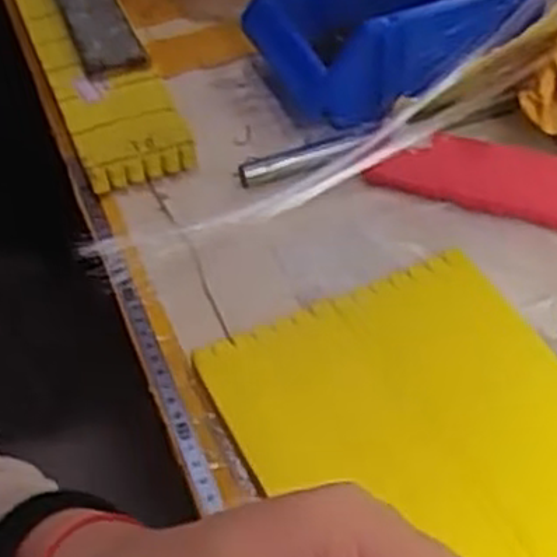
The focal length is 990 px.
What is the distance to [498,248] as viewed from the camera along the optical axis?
0.564 m

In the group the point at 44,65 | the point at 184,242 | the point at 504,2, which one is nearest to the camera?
the point at 184,242

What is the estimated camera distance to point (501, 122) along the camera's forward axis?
0.648m

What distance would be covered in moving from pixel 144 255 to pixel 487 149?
21.2 centimetres

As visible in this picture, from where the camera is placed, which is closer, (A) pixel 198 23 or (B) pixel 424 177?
(B) pixel 424 177

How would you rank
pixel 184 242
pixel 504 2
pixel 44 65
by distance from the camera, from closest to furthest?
pixel 184 242
pixel 504 2
pixel 44 65

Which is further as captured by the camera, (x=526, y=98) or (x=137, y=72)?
(x=137, y=72)

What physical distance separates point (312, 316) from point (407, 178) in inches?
5.15

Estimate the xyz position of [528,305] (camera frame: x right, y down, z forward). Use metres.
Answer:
(0.133, 0.015, 0.527)

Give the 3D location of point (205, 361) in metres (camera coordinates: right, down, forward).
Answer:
(-0.037, 0.042, 0.503)

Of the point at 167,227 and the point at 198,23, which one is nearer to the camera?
the point at 167,227

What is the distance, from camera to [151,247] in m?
0.575

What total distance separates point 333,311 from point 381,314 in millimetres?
25

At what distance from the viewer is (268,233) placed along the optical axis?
0.581 metres

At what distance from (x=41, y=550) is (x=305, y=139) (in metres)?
0.391

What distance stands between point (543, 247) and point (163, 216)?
0.225m

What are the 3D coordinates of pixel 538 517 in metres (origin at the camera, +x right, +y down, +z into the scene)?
(0.114, 0.104, 0.430)

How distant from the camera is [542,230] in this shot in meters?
0.569

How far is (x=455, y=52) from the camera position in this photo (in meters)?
0.616

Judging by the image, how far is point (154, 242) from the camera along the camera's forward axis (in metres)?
0.578

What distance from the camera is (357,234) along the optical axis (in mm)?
580

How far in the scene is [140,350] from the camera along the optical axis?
1.720 ft

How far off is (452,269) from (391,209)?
77 mm
